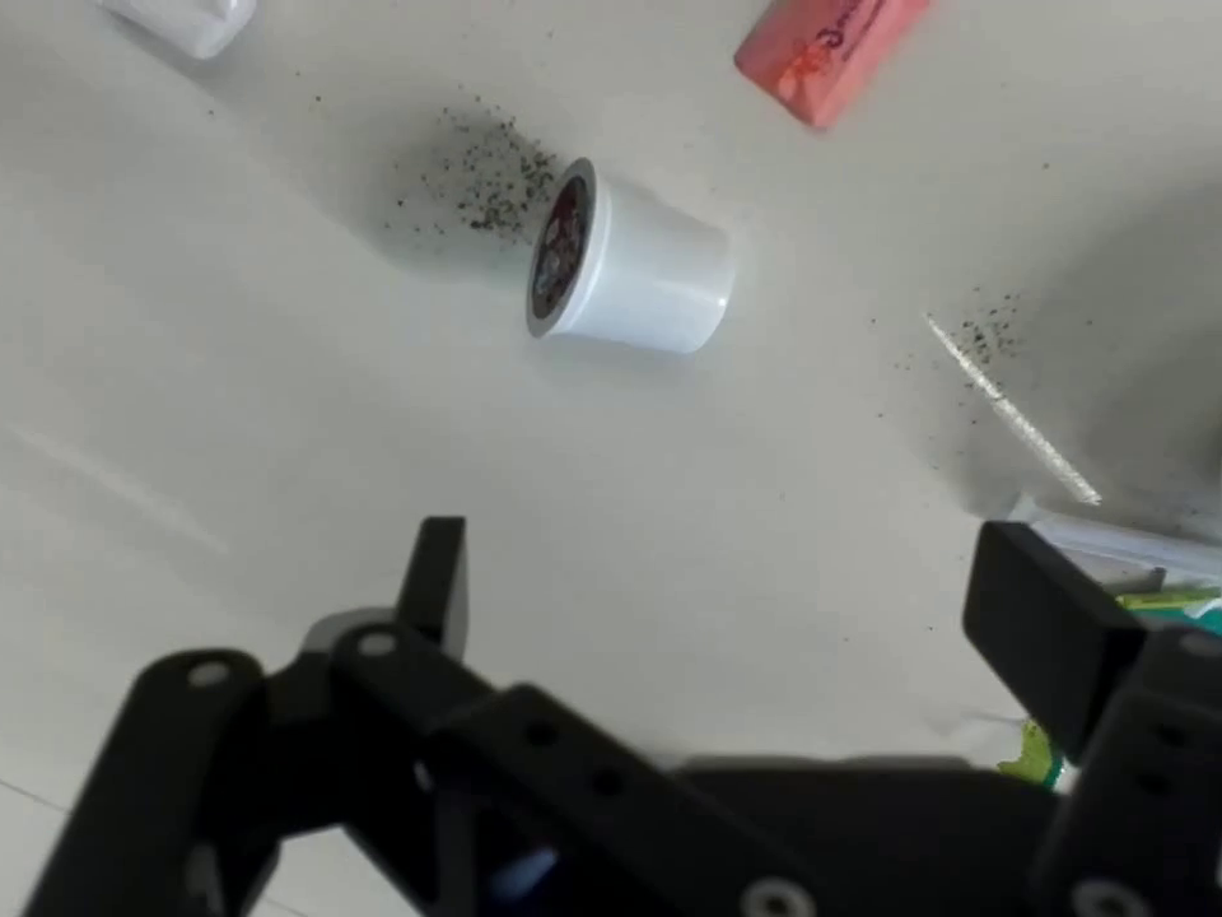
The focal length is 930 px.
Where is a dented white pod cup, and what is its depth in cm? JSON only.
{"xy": [630, 282], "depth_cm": 24.6}
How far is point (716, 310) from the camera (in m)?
0.265
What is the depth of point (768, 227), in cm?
27.9
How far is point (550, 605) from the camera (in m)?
0.366
